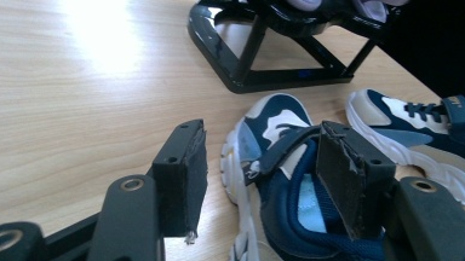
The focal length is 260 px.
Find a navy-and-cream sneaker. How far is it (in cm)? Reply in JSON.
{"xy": [435, 137], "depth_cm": 31.5}
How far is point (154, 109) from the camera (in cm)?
25.5
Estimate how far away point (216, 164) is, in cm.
23.9
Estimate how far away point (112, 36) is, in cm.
30.3
